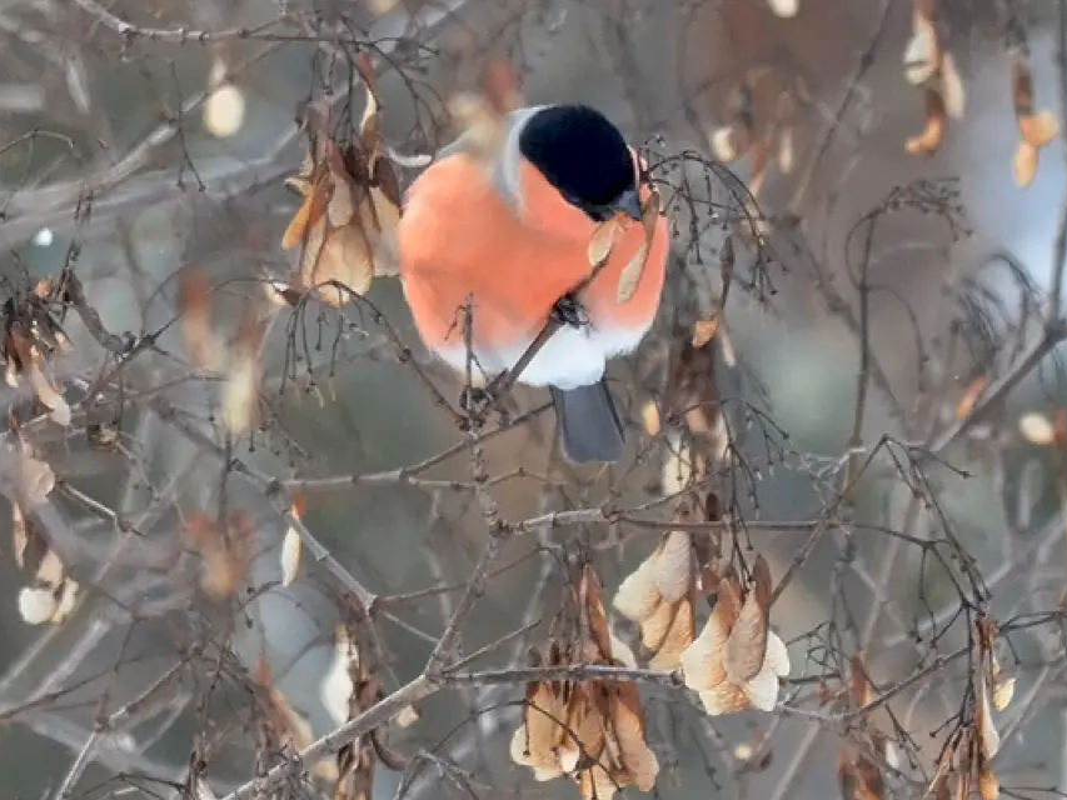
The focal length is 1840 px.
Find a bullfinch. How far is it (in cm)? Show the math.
Location: (536, 261)
Opposite edges: (505, 114), (581, 463)
Apparent size = √((581 − 505)² + (463 − 114)²) = 357 px
Actual size ≈ 12.5 cm
Depth = focal length × actual size / apparent size = 1840 × 12.5 / 357 = 64.4 cm
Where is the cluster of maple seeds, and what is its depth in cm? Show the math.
Location: (28, 466)
Opposite edges: (34, 284), (40, 623)
Apparent size = √((40 − 34)² + (623 − 284)²) = 339 px
Actual size ≈ 10.6 cm
Depth = focal length × actual size / apparent size = 1840 × 10.6 / 339 = 57.5 cm
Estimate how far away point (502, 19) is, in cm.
81.3
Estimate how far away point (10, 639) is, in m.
0.909
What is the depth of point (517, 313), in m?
0.656
